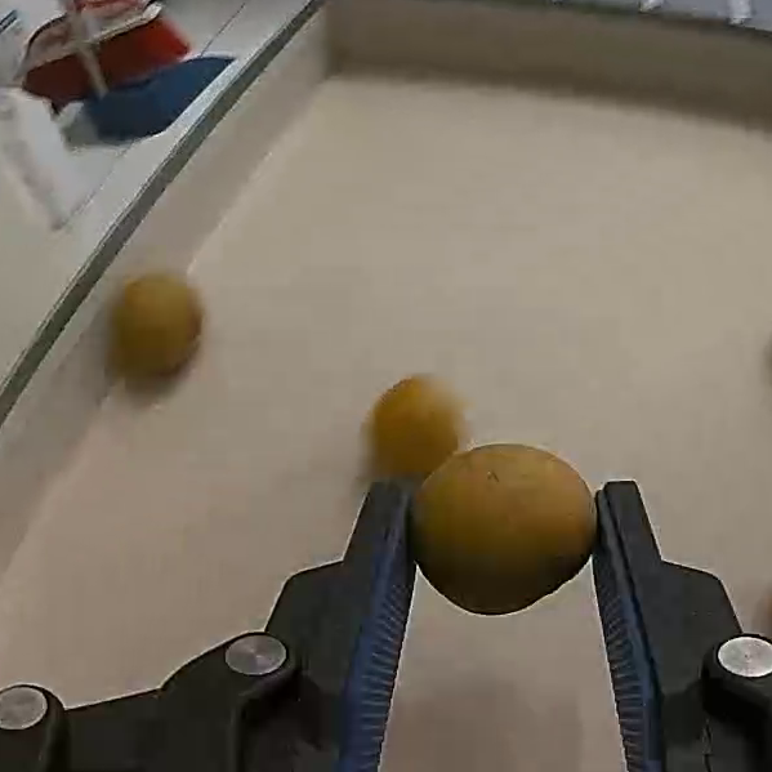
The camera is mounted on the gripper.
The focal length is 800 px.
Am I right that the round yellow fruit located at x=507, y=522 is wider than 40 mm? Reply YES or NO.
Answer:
NO
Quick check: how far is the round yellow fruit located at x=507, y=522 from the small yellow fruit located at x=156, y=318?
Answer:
about 131 mm
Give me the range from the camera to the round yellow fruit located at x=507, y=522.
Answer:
about 106 mm
